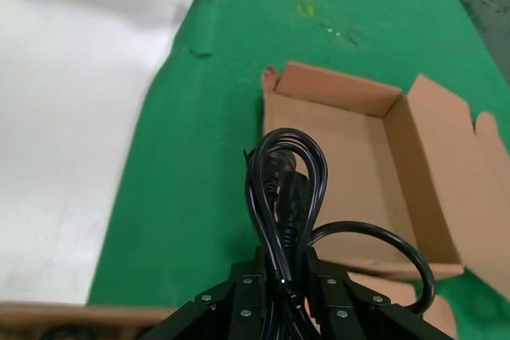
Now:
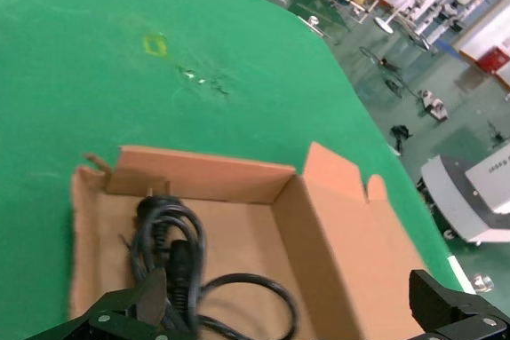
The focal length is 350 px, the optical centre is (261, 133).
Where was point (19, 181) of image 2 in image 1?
[233, 82]
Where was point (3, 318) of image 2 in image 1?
[230, 139]
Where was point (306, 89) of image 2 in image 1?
[430, 43]
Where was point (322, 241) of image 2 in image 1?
[416, 137]
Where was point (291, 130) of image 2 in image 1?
[409, 73]
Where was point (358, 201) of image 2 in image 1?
[466, 131]
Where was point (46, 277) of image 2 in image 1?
[247, 127]
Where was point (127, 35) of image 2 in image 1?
[287, 3]
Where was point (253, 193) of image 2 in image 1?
[369, 107]
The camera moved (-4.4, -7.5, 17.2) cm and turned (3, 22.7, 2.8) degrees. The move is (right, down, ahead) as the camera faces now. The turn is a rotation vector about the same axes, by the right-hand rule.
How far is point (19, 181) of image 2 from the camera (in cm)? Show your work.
In image 1: (233, 82)
Lens distortion: small
Without the rotation = (233, 82) rotated by (-3, -22.7, -2.8) degrees = (79, 101)
Disparity in y = 101 − 181 = -80 px
Pixels from centre = 101 − 133 = -32 px
Depth = (focal length × move down − pixels from centre × move ahead) / disparity = (350 × (-7.5) − (-32) × 17.2) / (-80) = (-2625 − (-550.4)) / (-80) = -2074.6 / (-80) = 25.9 cm
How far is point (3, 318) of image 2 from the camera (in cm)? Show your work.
In image 1: (230, 139)
Lens distortion: small
Without the rotation = (230, 139) rotated by (-3, -22.7, -2.8) degrees = (77, 165)
Disparity in y = 165 − 318 = -153 px
Pixels from centre = 165 − 133 = 32 px
Depth = (focal length × move down − pixels from centre × move ahead) / disparity = (350 × (-7.5) − 32 × 17.2) / (-153) = (-2625 − 550.4) / (-153) = -3175.4 / (-153) = 20.8 cm
